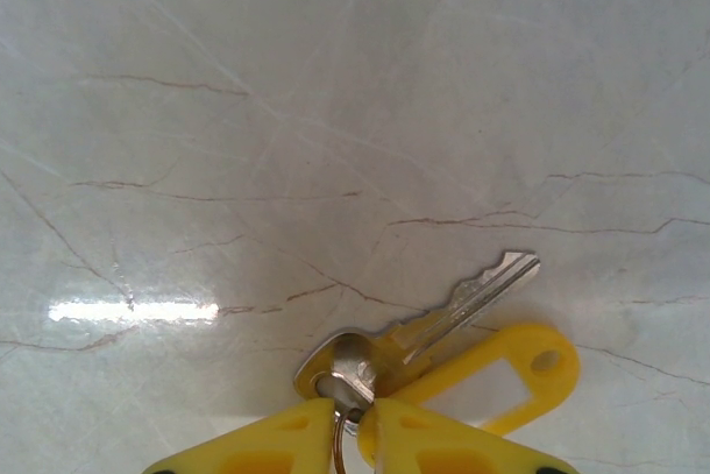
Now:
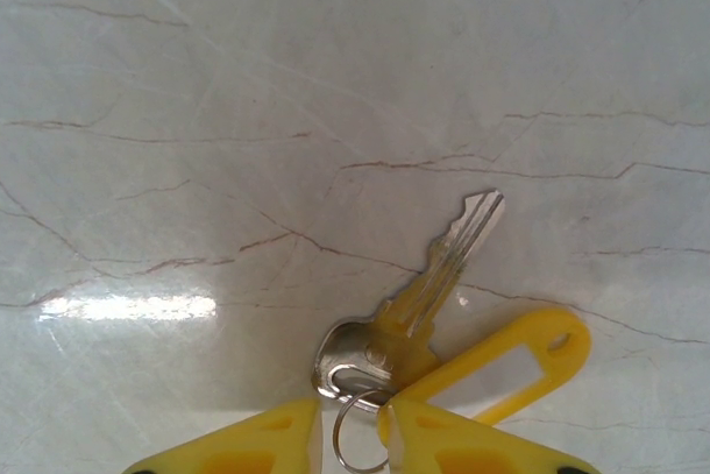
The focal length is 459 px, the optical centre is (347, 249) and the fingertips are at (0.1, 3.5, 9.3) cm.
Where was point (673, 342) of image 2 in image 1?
[704, 386]
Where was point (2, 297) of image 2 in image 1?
[59, 342]
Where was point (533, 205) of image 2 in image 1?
[572, 258]
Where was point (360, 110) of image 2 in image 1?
[409, 171]
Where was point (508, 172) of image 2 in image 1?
[548, 228]
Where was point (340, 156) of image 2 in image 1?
[388, 213]
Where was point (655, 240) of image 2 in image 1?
[690, 290]
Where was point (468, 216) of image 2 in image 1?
[503, 267]
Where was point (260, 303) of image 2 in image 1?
[304, 348]
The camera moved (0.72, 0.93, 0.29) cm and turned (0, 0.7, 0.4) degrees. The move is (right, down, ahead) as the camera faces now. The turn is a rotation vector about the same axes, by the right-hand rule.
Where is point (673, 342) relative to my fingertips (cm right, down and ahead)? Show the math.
Same point in image 1: (704, 386)
Lens distortion: small
Corrected for the turn = (704, 386) rotated by (0, -0.7, -0.4) degrees = (696, 382)
Shift in y = 382 - 342 = 40 px
Pixels from centre = 382 - 249 = 133 px
Depth = (focal length * move down - pixels from centre * move ahead) / shift = (459 * 0.93 - 133 * 0.29) / 40 = (426.87 - 38.57) / 40 = 388.3 / 40 = 9.7 cm
Right of the camera = (x - centre x) * depth / focal length = (673 - 347) * 9.7 / 459 = 6.9 cm
Down from the camera = (y - centre y) * depth / focal length = (342 - 249) * 9.7 / 459 = 2.0 cm
Offset = (right, down, depth) - fingertips = (6.9, 2.0, 9.7) - (0.1, 3.5, 9.3) = (6.8, -1.5, 0.4) cm
Would the fingertips close on that exact spot? no
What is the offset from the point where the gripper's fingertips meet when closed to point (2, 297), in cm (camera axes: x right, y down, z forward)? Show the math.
Same point in image 1: (59, 342)
Lens distortion: small
Corrected for the turn = (59, 342) rotated by (0, -0.7, -0.4) degrees = (52, 345)
Shift in x = 52 - 2 = 50 px
Pixels from centre = 52 - 347 = -295 px
Depth = (focal length * move right - pixels from centre * move ahead) / shift = (459 * 0.72 - (-295) * 0.29) / 50 = (330.48 - (-85.55)) / 50 = 416.03 / 50 = 8.3 cm
Right of the camera = (x - centre x) * depth / focal length = (2 - 347) * 8.3 / 459 = -6.2 cm
Down from the camera = (y - centre y) * depth / focal length = (297 - 249) * 8.3 / 459 = 0.9 cm
Offset = (right, down, depth) - fingertips = (-6.2, 0.9, 8.3) - (0.1, 3.5, 9.3) = (-6.3, -2.6, -1.0) cm
Would the fingertips close on that exact spot? no
